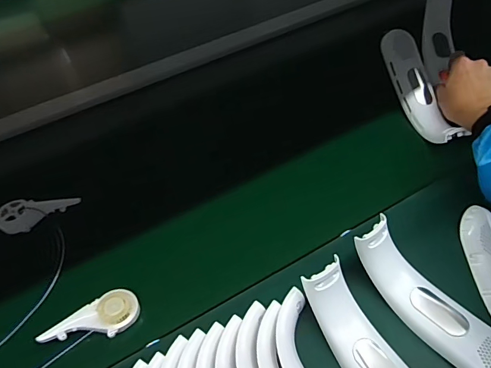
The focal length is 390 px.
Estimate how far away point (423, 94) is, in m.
0.542
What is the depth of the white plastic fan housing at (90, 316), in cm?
40.3
